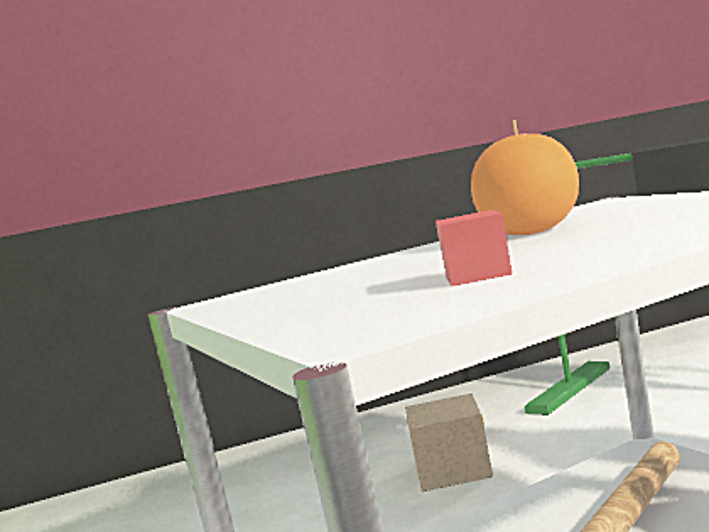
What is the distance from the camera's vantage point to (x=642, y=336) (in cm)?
109.1

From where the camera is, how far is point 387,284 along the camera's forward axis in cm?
45.3

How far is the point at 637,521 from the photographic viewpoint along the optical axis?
22.10 inches

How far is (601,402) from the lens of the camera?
86.7 cm

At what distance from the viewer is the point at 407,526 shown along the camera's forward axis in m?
0.675

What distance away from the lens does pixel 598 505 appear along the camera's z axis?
59.8cm
